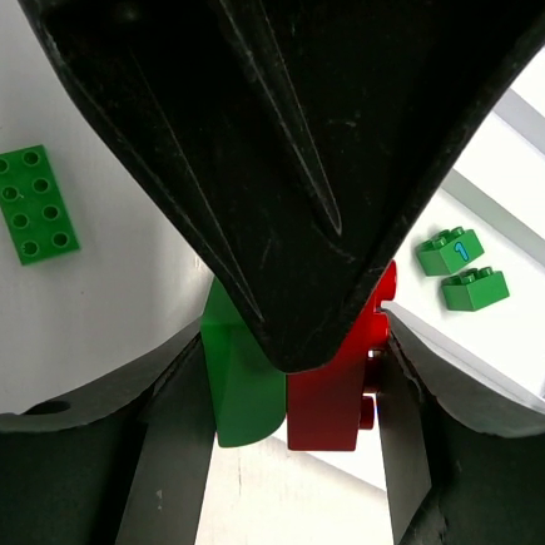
If the green brick at [21, 176] were picked up and set down at the red lego at [330, 409], it would have traveled across the image to the right.
The way the red lego at [330, 409] must go, vertically in the frame, to land at the green brick at [21, 176] is up.
the depth move for the red lego at [330, 409] to reach the green brick at [21, 176], relative to the camera, is farther
